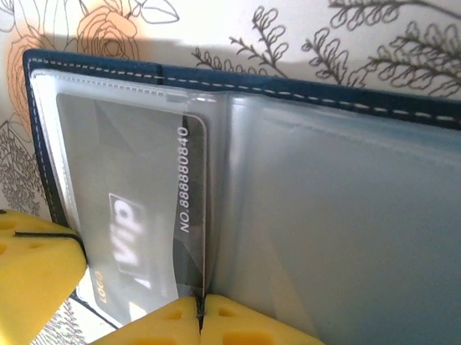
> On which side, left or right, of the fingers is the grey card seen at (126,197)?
left
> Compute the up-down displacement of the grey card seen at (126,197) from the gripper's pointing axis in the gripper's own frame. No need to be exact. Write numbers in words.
up: three centimetres
